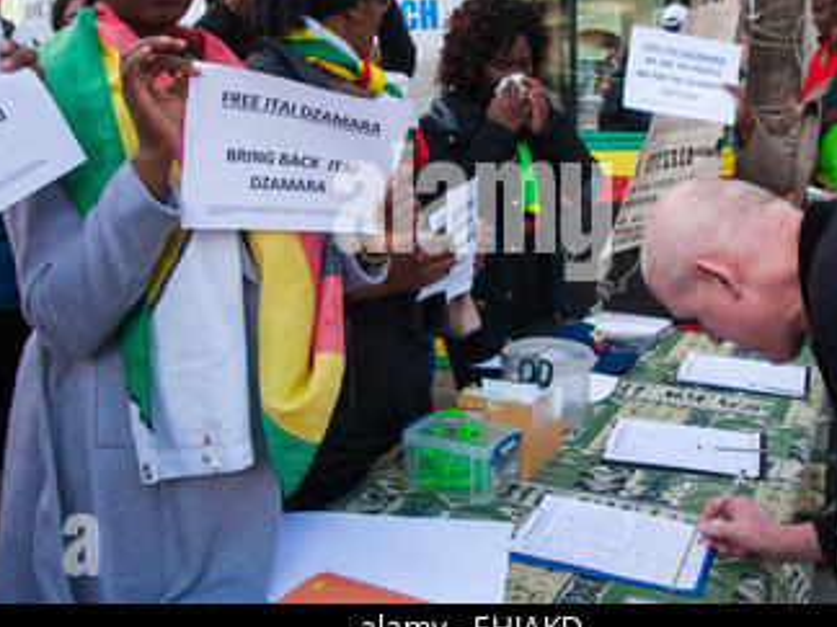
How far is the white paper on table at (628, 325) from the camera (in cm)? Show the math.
Edge pixels: (586, 318), (669, 327)
True span ≈ 28.6 cm
Apparent span = √((669 - 586)² + (327 - 318)²) = 83 px
Focal length ≈ 850 px
Distance from the camera = focal length × true span / apparent span = 850 × 28.6 / 83 = 292.9 cm
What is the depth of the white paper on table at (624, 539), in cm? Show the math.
Edge pixels: (518, 527), (710, 567)
True span ≈ 35.5 cm
Apparent span = √((710 - 518)² + (567 - 527)²) = 196 px
Distance from the camera = focal length × true span / apparent span = 850 × 35.5 / 196 = 154.0 cm
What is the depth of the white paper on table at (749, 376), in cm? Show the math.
Edge pixels: (678, 367), (808, 383)
True span ≈ 37.7 cm
Apparent span = √((808 - 678)² + (383 - 367)²) = 131 px
Distance from the camera = focal length × true span / apparent span = 850 × 37.7 / 131 = 244.6 cm
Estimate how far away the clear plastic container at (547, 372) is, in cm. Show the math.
Edge pixels: (565, 339), (565, 430)
True span ≈ 22.8 cm
Apparent span = 430 - 339 = 91 px
Distance from the camera = focal length × true span / apparent span = 850 × 22.8 / 91 = 213.0 cm
